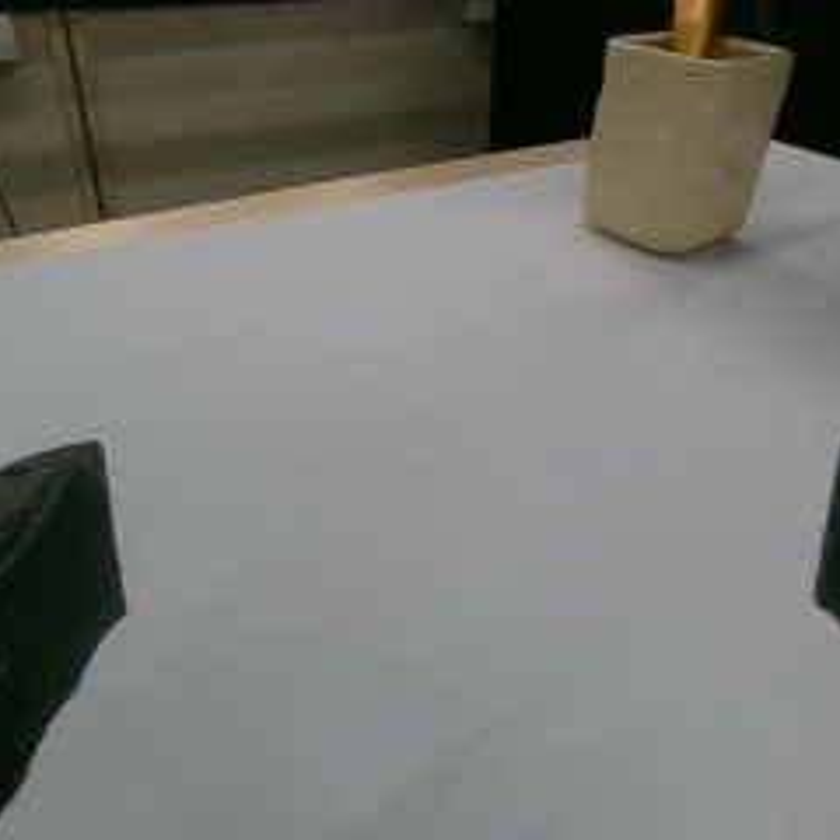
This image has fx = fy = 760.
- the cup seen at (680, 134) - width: 3.8 in
